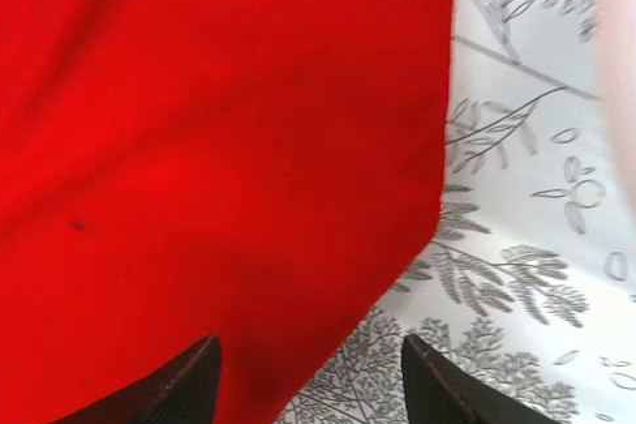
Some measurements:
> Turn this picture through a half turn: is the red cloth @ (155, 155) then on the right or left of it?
right
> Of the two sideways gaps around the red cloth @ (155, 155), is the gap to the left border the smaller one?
yes
